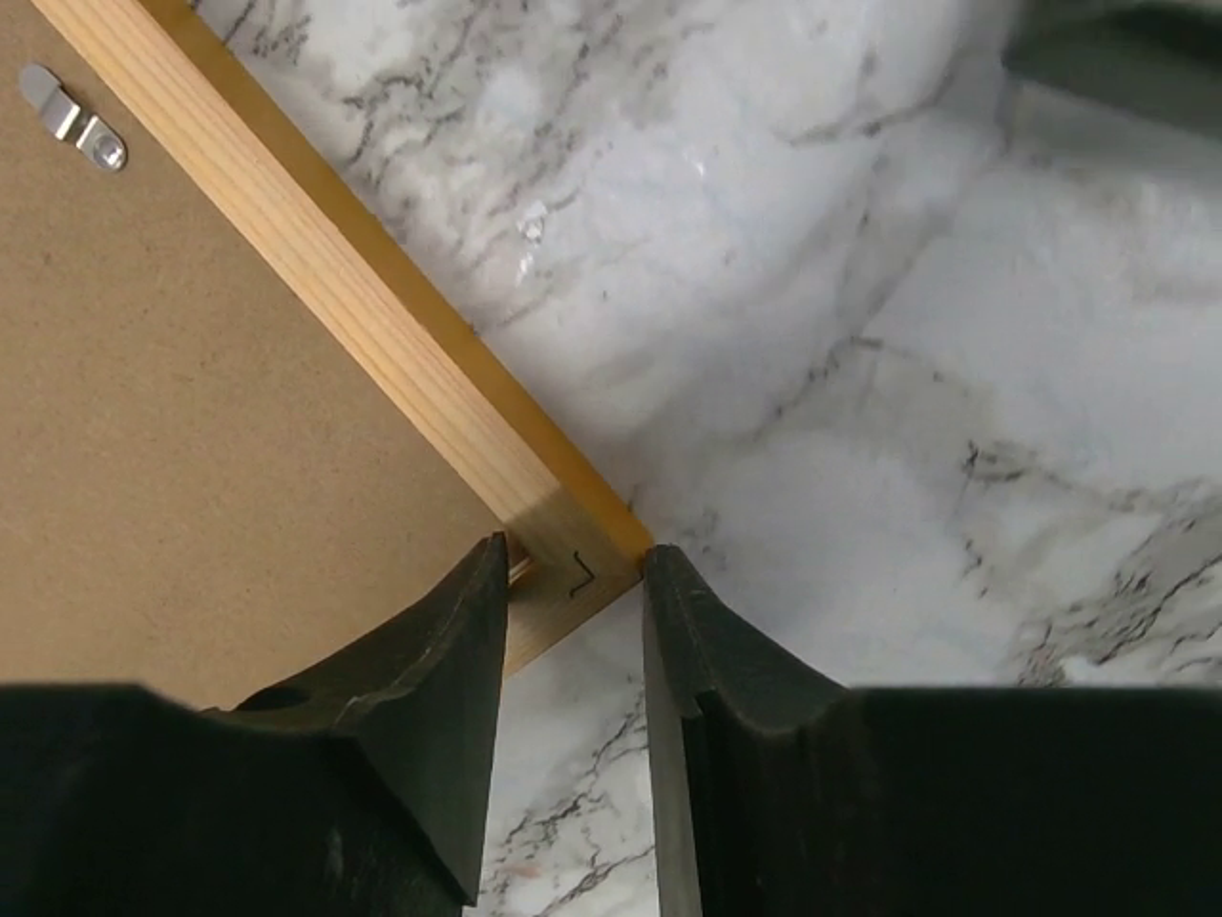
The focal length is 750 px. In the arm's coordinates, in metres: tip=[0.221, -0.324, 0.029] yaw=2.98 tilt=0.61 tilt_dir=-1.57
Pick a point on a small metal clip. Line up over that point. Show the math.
Small metal clip: at (65, 119)
Where the gripper would land: (585, 557)
Gap right in the image ≈ -0.103 m
Gap up in the image ≈ 0.086 m
Image right, in the arm's axes = (cos(yaw), sin(yaw)) = (cos(2.98), sin(2.98)) = (-0.987, 0.161)
Image up, in the arm's axes = (-sin(yaw), cos(yaw)) = (-0.161, -0.987)
Move = gap right × image right + gap up × image up = -0.103 × (-0.987, 0.161) + 0.086 × (-0.161, -0.987) = (0.088, -0.101) m
New position = tip + move = (0.221, -0.324) + (0.088, -0.101) = (0.309, -0.425) m
Length of the move = √(0.088² + (-0.101)²) = 0.134 m
Lined up to begin with (within 0.02 m)? 0.134 ≥ 0.02, so no
